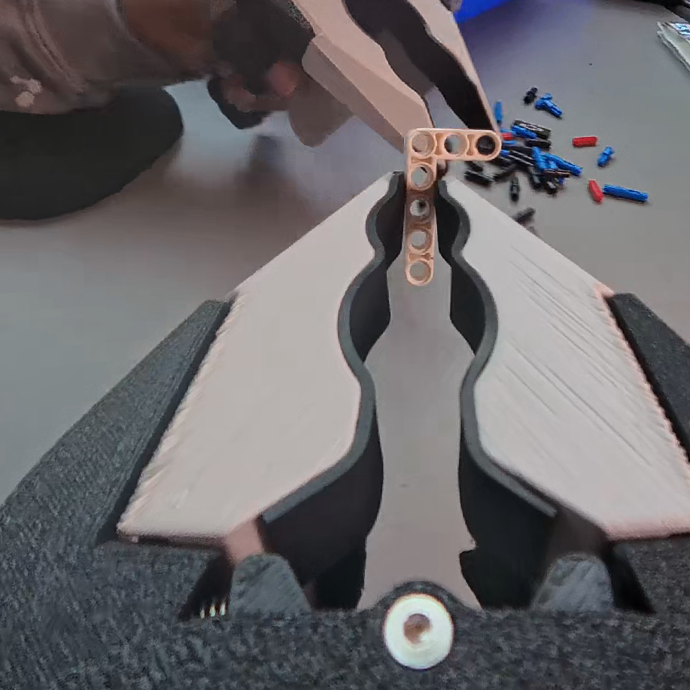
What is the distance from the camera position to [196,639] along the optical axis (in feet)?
0.19

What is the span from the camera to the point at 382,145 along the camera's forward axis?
342 millimetres

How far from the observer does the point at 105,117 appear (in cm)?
34.4

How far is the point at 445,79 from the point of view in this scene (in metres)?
0.23

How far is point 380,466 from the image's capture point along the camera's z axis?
0.09m

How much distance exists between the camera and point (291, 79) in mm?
235

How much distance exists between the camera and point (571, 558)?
0.205 feet

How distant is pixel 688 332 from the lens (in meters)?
0.24

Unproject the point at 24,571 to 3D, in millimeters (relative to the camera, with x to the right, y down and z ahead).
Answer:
(-30, 21, 69)

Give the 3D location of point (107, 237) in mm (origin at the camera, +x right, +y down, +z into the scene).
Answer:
(-108, -54, 297)

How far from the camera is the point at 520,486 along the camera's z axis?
2.74 inches

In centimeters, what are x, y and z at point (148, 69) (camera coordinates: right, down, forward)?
(-9.7, -14.1, 30.2)
